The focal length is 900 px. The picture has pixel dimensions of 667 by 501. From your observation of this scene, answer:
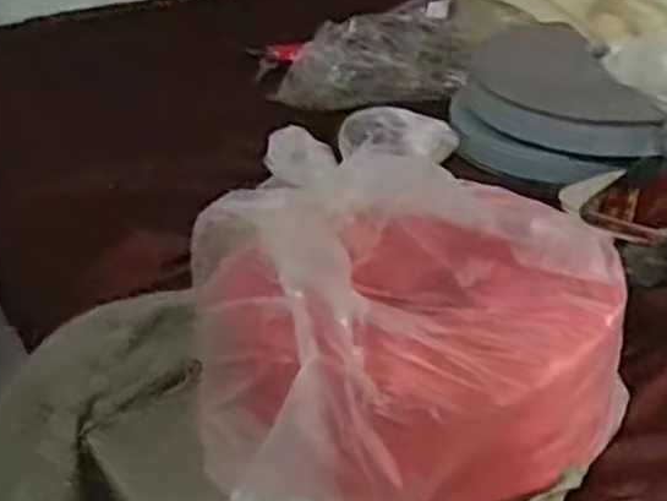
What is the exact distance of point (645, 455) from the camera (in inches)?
24.60

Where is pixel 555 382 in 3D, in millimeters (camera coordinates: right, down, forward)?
(136, 81, 550)

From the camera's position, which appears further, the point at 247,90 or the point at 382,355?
the point at 247,90

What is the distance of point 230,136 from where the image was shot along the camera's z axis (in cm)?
124.0

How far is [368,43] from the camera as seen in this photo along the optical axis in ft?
3.588

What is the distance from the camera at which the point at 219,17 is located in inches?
44.52

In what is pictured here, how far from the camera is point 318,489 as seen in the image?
529 mm

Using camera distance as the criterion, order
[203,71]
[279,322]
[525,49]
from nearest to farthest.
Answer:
[279,322]
[525,49]
[203,71]

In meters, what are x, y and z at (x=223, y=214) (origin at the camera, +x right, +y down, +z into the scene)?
(-0.074, -0.024, 0.601)

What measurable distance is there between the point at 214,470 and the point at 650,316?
38.4 centimetres

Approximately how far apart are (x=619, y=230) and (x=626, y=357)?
0.126 meters

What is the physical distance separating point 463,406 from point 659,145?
435 millimetres

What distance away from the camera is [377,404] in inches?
20.36

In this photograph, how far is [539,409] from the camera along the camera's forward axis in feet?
1.816

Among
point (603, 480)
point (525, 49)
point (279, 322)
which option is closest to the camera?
point (279, 322)

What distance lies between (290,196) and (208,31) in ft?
1.879

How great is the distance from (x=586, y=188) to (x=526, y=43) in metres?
0.236

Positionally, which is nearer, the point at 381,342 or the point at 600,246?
the point at 381,342

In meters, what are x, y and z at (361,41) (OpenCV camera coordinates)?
(0.034, -0.253, 1.093)

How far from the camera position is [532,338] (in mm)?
543

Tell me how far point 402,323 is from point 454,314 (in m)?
0.040

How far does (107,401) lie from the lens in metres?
0.705

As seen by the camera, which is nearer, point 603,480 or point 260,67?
point 603,480
